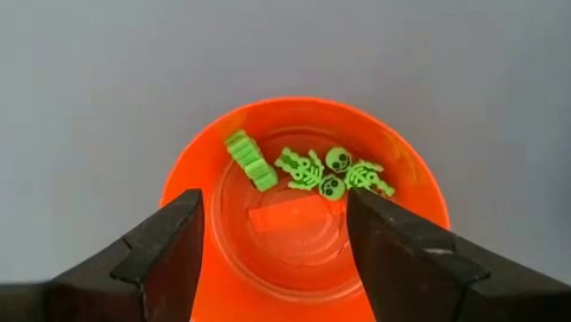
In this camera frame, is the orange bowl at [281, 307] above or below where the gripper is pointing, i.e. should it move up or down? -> down
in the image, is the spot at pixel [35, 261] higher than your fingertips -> no
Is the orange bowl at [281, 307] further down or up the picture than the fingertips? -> down
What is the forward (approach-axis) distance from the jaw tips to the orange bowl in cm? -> 5.8 cm
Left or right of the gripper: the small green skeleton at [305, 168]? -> right
